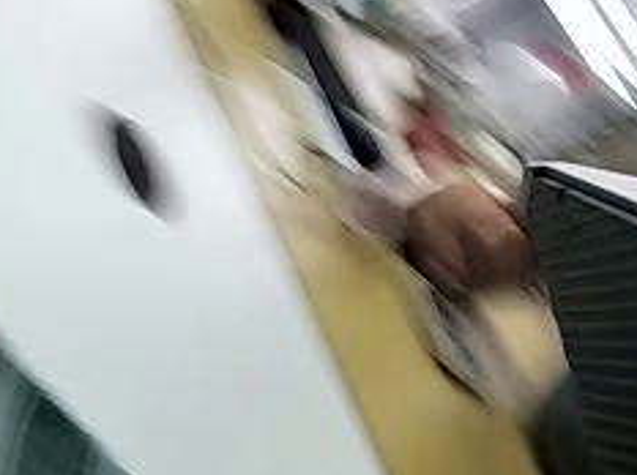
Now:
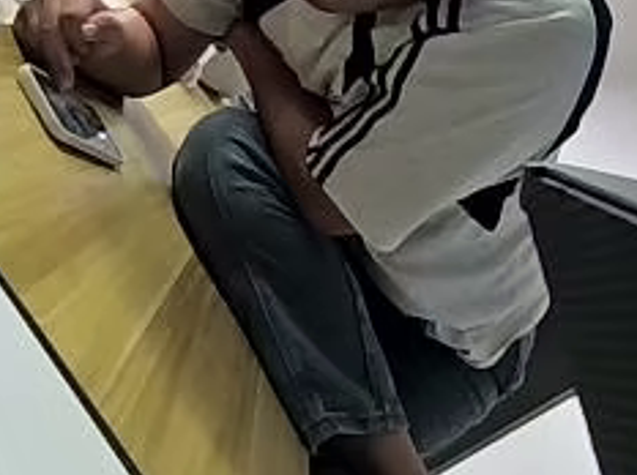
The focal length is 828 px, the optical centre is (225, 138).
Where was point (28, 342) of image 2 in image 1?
out of view
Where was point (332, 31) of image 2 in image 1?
out of view
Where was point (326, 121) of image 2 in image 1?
out of view
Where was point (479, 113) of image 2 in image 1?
out of view
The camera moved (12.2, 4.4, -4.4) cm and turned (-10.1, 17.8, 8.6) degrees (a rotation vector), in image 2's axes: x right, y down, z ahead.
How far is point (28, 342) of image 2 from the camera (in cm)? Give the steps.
In image 1: out of view, so can't triangulate
Estimated depth ≈ 46.5 cm
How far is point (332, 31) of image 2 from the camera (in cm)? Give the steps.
In image 1: out of view, so can't triangulate
Estimated depth ≈ 88.7 cm
